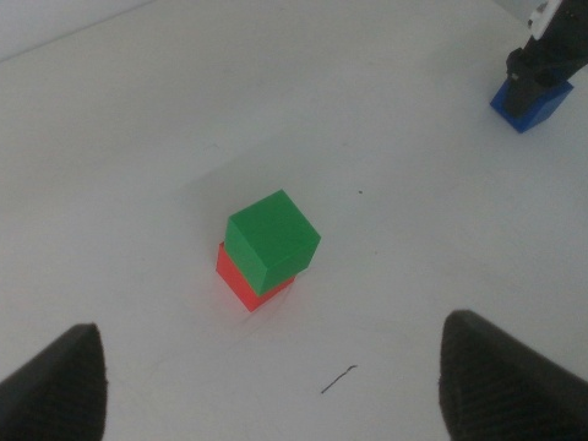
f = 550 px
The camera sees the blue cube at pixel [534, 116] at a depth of 63 centimeters.
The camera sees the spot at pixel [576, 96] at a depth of 70 centimeters.
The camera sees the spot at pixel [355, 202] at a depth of 58 centimeters.
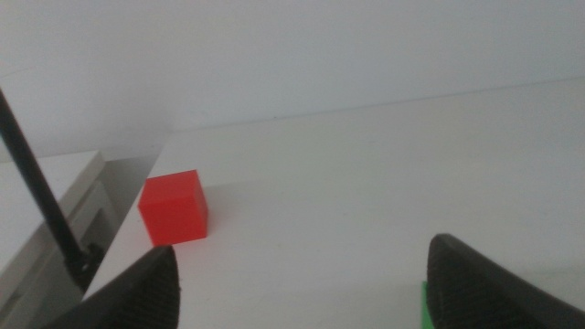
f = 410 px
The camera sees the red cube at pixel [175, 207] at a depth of 40 centimeters.
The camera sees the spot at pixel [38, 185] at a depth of 42 centimeters.
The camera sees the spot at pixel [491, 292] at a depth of 8 centimeters.
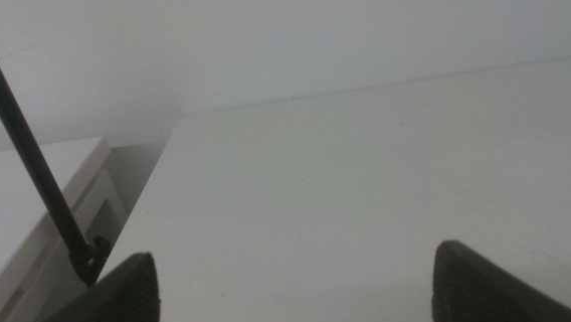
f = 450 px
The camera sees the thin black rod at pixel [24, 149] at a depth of 40 centimeters.
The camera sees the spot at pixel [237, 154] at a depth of 57 centimeters.
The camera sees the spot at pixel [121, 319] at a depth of 9 centimeters.
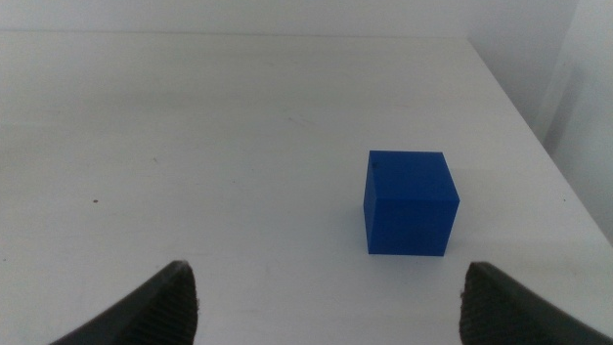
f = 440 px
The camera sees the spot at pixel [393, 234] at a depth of 29 centimeters.
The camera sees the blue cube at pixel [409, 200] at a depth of 27 centimeters.
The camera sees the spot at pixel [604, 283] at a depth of 29 centimeters.
